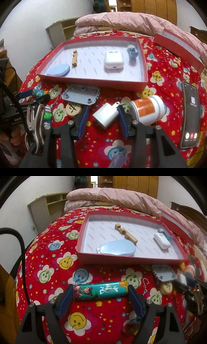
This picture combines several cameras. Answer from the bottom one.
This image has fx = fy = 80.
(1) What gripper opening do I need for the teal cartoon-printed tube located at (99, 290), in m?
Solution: 0.023 m
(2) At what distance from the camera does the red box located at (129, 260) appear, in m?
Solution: 0.117 m
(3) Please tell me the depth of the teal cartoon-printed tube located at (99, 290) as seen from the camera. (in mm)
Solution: 106 mm
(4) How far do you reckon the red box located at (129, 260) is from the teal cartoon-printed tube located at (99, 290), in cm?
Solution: 6.4 cm
